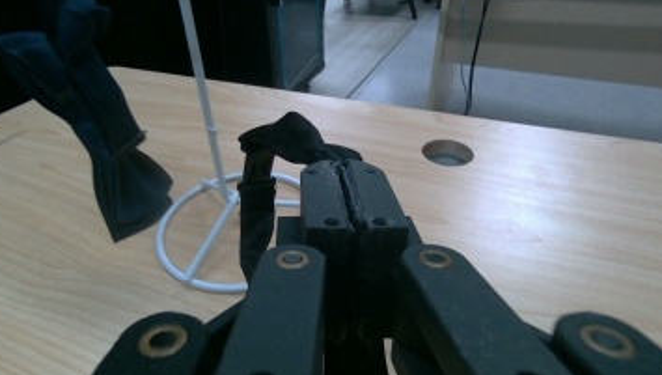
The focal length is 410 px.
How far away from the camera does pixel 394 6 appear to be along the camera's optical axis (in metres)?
3.399

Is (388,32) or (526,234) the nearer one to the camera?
(526,234)

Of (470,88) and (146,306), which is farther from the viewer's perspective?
(470,88)

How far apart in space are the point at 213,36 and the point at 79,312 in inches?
49.88

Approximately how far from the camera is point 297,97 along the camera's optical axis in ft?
1.700

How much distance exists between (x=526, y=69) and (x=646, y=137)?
684mm

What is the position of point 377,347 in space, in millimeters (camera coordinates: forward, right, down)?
(86, 10, 33)

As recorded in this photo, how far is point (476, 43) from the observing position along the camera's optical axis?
137.7 cm

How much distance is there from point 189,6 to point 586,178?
0.358 metres

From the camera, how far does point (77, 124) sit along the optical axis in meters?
0.191

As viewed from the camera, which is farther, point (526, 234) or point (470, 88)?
point (470, 88)

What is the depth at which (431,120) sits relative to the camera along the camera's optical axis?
465 millimetres

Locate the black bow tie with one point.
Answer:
(286, 152)

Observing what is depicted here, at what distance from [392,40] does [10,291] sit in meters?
2.722

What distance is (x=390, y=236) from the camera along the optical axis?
0.261ft

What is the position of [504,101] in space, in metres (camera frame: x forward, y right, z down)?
(1.961, 0.821, -0.409)

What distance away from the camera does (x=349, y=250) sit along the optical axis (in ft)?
0.270

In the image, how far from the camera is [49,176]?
38.3 cm
